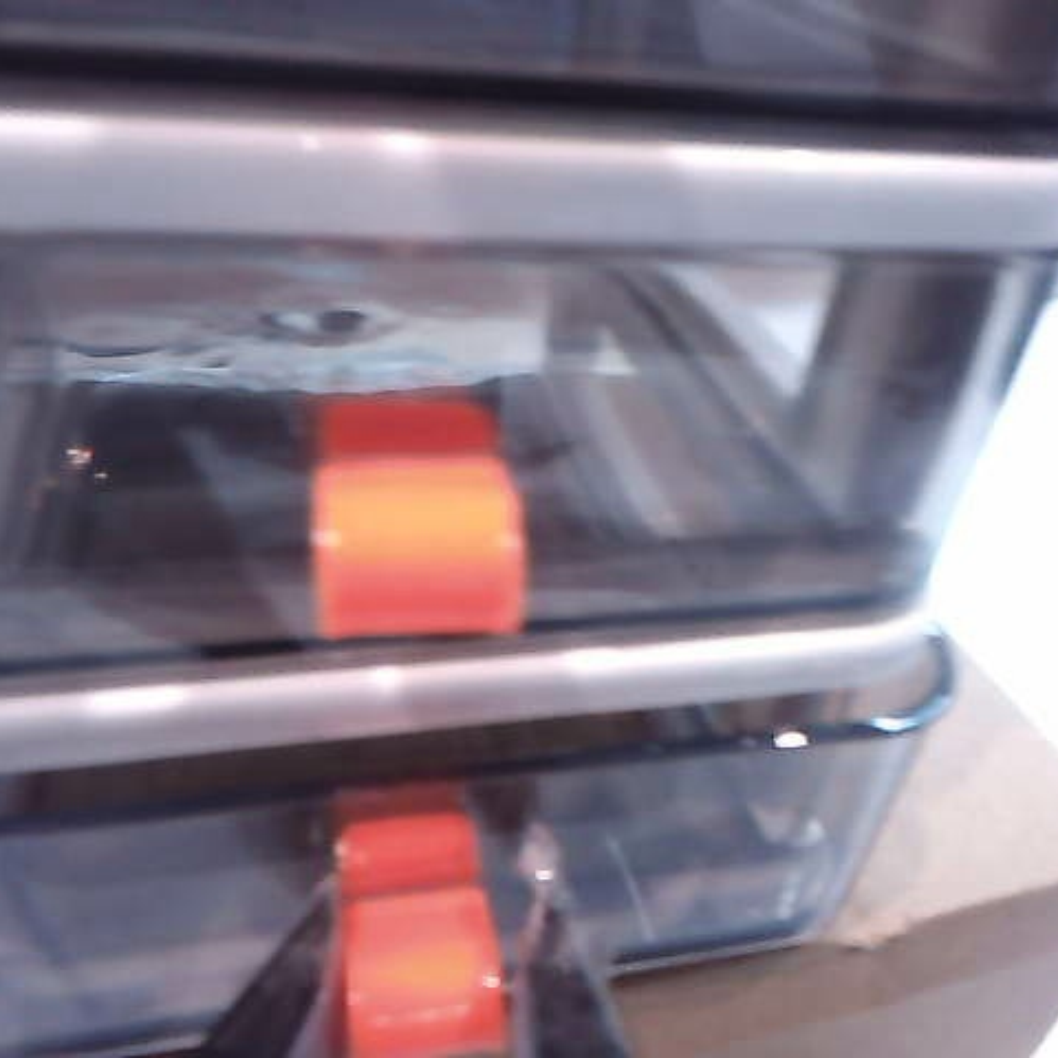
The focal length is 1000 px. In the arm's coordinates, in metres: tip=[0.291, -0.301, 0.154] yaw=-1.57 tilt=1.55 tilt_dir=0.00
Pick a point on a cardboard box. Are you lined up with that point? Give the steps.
Cardboard box: pixel (999, 882)
Going straight down, the gripper lands at: (438, 932)
Gap right in the picture ~ 0.087 m
Gap up in the picture ~ 0.048 m
Picture right, in the arm's axes = (cos(yaw), sin(yaw)) = (cos(-1.57), sin(-1.57)) = (0.001, -1.000)
Picture up, in the arm's axes = (-sin(yaw), cos(yaw)) = (1.000, 0.001)
Move = gap right * picture right + gap up * picture up = 0.087 * (0.001, -1.000) + 0.048 * (1.000, 0.001) = (0.048, -0.087) m
Target = tip + move = (0.291, -0.301) + (0.048, -0.087) = (0.339, -0.388) m
Distance to move = sqrt(0.048**2 + (-0.087)**2) = 0.099 m
Lined up (within 0.02 m)? 0.099 >= 0.02, so no
